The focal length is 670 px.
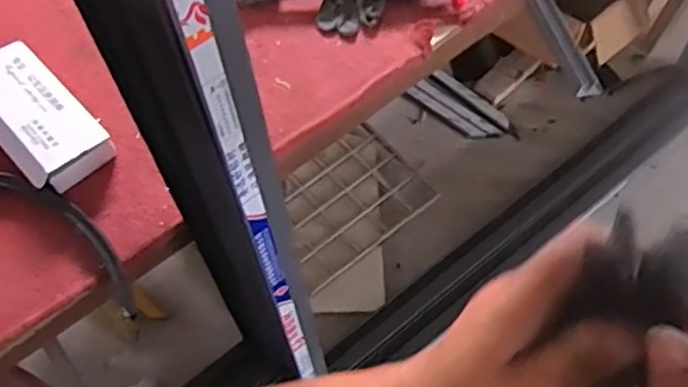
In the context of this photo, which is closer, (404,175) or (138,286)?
(138,286)

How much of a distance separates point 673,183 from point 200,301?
1311 millimetres

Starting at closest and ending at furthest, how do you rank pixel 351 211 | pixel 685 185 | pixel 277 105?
1. pixel 277 105
2. pixel 351 211
3. pixel 685 185

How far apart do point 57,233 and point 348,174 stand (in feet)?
3.30

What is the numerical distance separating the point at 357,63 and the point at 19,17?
511mm

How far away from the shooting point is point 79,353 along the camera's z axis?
5.036 feet

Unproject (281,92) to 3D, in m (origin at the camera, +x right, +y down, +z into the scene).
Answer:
(-0.087, -0.138, 0.926)

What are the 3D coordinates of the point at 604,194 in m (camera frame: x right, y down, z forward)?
(0.626, 0.004, 1.675)

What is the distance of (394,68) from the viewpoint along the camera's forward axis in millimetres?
941

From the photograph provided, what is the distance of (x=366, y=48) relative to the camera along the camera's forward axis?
0.97 metres

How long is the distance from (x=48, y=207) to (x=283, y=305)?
12.68 inches

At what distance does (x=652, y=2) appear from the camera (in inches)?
73.92

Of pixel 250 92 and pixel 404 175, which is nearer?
pixel 250 92

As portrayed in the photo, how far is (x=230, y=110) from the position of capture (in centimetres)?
54.8

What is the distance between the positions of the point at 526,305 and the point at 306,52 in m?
0.74

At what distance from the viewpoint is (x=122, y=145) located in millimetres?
883

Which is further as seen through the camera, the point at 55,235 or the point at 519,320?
the point at 55,235

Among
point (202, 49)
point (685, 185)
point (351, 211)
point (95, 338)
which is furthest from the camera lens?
point (685, 185)

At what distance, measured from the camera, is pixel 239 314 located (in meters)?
0.91

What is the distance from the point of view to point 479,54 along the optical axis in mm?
1889

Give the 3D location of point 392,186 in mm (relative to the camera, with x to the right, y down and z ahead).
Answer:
(121, -17, 1732)

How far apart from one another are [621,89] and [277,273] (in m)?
1.50

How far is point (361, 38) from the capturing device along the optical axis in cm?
97.3
